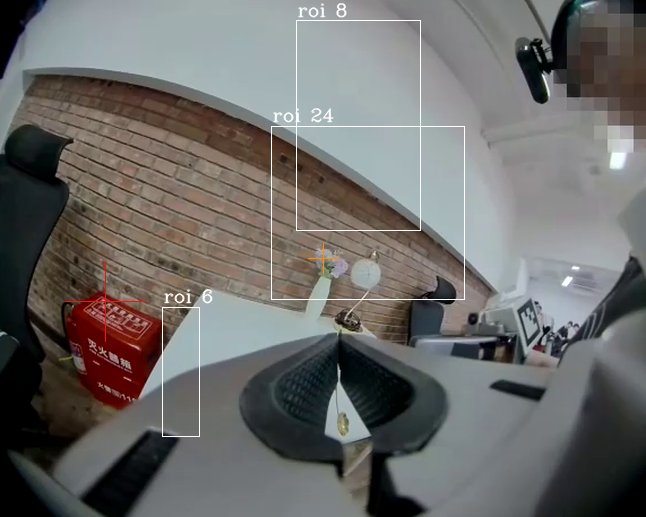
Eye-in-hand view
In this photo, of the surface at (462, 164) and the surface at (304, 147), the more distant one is the surface at (462, 164).
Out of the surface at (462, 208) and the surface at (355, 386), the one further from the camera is the surface at (462, 208).
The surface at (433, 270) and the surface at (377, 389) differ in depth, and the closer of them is the surface at (377, 389).
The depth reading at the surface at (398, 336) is 116.7 cm.
